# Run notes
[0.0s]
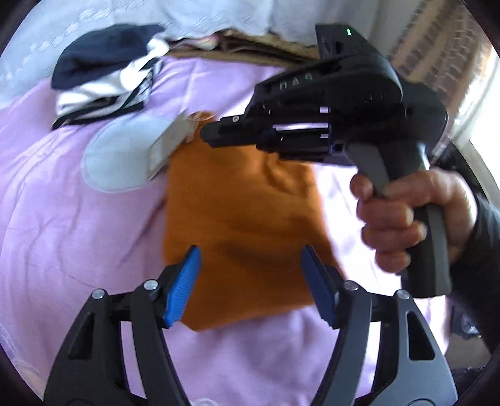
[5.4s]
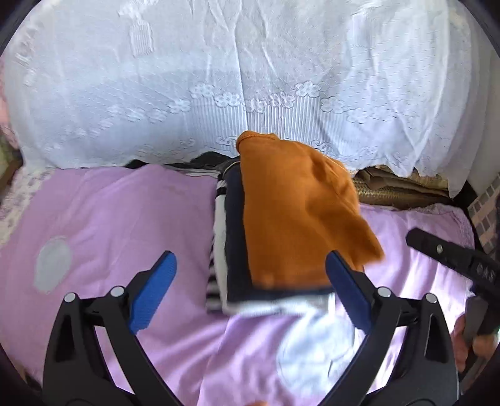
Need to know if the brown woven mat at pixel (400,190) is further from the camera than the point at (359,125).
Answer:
Yes
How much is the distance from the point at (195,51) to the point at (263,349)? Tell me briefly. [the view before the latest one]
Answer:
It comes to 25.6 inches.
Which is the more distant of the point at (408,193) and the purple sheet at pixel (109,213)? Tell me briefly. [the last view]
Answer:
The point at (408,193), I'd say.
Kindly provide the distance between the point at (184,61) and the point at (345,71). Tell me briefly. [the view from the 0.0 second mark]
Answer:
Roughly 19.6 inches.
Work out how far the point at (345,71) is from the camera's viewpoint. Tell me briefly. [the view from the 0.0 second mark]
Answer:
Depth: 2.8 inches.
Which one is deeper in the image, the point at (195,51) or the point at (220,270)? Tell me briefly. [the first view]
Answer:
Farther: the point at (195,51)
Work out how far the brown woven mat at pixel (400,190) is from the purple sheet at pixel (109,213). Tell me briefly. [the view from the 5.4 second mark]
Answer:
roughly 30.2 inches
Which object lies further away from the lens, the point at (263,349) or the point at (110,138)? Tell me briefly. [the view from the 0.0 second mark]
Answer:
My answer is the point at (110,138).
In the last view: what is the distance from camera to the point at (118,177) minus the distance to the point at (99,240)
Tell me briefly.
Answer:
The gap is 4.4 inches.
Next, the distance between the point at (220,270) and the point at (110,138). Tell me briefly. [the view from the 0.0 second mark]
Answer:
Best guess: 9.9 inches.
